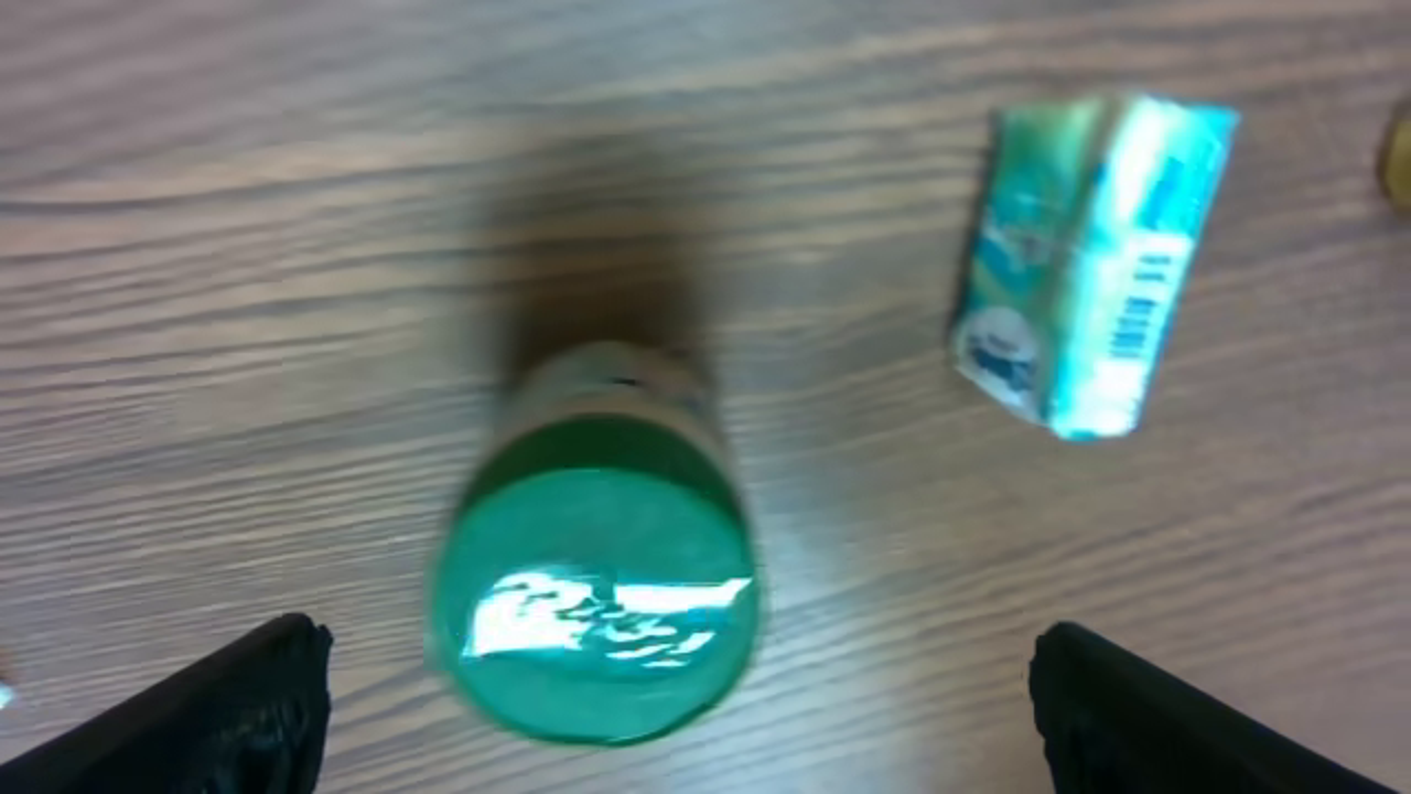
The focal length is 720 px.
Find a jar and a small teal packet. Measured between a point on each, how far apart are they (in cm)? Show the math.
Jar: pixel (600, 578), depth: about 11.9 cm
Small teal packet: pixel (1094, 263), depth: about 15.7 cm
Difference across the image: about 12.0 cm
Depth difference = 15.7 - 11.9 = 3.8 cm
Straight-line distance = sqrt(difference across the image^2 + depth difference^2) = sqrt(12.0^2 + 3.8^2) = 12.6 cm
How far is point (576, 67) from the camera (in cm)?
18.0
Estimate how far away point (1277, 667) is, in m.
0.27
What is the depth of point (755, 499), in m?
0.23
